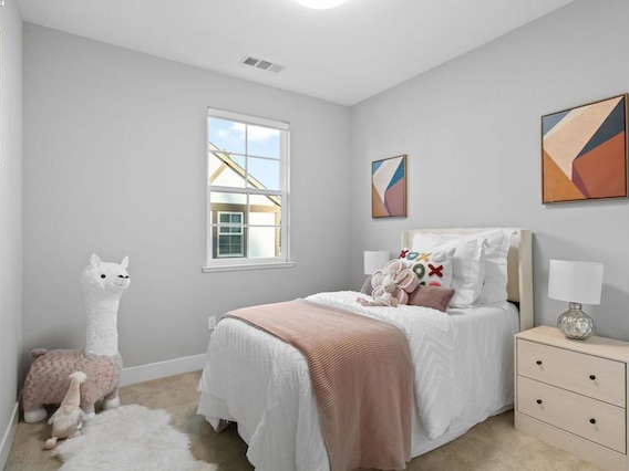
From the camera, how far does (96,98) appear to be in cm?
283

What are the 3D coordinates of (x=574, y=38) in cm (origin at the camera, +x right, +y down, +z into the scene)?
(167, -127, 235)

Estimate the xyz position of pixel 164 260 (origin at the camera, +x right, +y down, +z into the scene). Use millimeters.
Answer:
(-1260, 210, 3100)

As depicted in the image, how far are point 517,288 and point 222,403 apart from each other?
2.06 meters

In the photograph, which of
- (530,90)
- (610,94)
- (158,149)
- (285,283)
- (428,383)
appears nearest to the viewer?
(428,383)

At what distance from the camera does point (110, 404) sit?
8.05 ft

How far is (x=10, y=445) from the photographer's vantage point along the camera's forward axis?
6.62ft

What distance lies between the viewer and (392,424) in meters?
1.65

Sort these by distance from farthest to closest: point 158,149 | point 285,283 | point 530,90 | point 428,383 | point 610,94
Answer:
point 285,283 > point 158,149 > point 530,90 > point 610,94 > point 428,383

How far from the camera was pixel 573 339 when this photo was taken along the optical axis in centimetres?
208

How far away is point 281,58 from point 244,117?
0.69 m

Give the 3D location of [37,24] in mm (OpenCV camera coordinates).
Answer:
(-1956, -1488, 2608)

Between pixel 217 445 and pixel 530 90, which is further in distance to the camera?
pixel 530 90

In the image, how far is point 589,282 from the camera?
1971 mm

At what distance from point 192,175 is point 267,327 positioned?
1.87 metres

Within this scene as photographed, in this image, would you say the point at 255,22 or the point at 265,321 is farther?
the point at 255,22

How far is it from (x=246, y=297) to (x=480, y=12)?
2.94 meters

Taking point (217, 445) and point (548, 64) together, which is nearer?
point (217, 445)

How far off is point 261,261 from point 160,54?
2017mm

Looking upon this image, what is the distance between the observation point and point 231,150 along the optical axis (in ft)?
11.7

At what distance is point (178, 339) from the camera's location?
10.4ft

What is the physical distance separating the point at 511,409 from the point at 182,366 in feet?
8.34

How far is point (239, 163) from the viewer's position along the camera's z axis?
3.64 m
